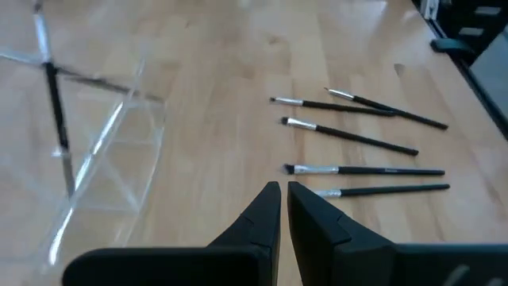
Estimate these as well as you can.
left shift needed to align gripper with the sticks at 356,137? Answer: nope
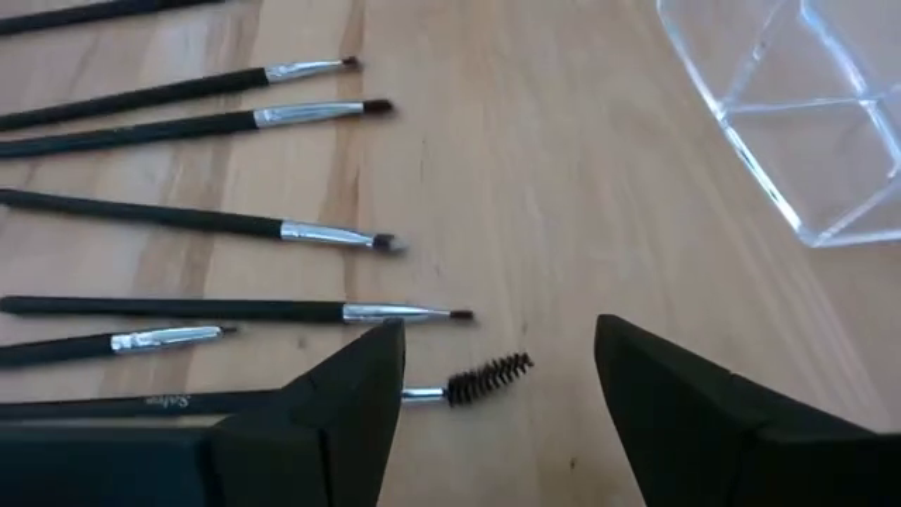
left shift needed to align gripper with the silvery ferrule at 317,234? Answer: yep
